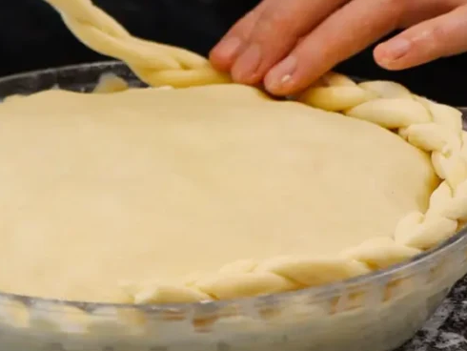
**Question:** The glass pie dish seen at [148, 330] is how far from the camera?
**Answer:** 0.505 meters

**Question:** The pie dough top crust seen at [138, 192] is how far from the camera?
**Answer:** 0.577 meters

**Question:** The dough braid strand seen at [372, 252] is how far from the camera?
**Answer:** 0.530 meters

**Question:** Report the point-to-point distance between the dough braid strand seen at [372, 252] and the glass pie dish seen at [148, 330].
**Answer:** 0.083 meters

